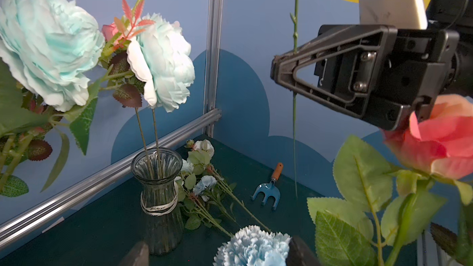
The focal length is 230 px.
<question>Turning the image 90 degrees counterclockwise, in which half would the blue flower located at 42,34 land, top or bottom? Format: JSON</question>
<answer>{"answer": "bottom"}</answer>
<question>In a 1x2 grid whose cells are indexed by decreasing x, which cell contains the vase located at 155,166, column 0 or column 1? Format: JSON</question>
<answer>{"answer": "column 1"}</answer>
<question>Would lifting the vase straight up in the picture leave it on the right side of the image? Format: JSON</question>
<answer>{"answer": "no"}</answer>
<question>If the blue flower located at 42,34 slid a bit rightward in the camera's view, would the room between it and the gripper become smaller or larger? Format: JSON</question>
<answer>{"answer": "smaller"}</answer>
